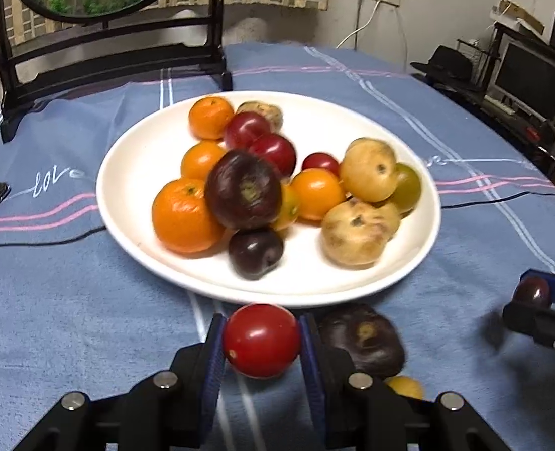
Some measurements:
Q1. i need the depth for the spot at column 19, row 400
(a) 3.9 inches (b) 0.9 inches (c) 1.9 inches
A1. a

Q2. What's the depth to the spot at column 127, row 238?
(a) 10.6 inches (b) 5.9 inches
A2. b

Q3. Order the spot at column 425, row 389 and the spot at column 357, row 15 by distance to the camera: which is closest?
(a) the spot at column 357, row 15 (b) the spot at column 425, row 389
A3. b

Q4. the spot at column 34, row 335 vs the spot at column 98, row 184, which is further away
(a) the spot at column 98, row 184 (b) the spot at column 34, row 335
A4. a

